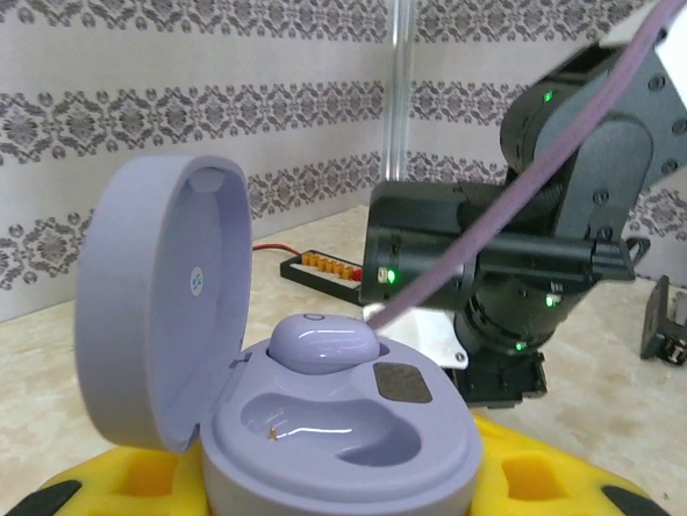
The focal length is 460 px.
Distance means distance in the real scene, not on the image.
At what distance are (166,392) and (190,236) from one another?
1.07 inches

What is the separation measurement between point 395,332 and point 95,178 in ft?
1.402

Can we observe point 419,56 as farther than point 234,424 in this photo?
Yes

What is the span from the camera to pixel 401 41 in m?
0.855

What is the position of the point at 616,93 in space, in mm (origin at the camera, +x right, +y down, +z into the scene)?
(113, -68, 190)

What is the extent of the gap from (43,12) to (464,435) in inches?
22.96

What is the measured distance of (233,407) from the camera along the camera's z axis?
0.065m

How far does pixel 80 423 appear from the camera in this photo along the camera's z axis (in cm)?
35.9

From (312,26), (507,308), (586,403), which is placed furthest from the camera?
(312,26)

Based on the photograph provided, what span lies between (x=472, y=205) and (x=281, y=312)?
33.7 cm

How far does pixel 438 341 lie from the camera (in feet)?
1.036

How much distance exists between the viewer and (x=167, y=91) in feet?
1.904

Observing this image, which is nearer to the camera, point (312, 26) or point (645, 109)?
point (645, 109)

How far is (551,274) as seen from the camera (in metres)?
0.231

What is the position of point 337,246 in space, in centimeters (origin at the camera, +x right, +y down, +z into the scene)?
(-0.9, -1.7, 72.3)

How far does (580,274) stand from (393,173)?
2.453 ft

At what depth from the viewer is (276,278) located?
617mm

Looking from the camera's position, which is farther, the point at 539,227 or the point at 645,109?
the point at 539,227

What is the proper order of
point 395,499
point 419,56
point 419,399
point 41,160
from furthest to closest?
point 419,56, point 41,160, point 419,399, point 395,499

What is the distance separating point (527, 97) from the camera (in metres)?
0.247

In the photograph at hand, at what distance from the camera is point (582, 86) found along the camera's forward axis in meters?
0.203

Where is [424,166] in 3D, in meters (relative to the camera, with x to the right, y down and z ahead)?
(0.162, -0.182, 0.920)

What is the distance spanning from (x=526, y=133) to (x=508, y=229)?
1.91 inches
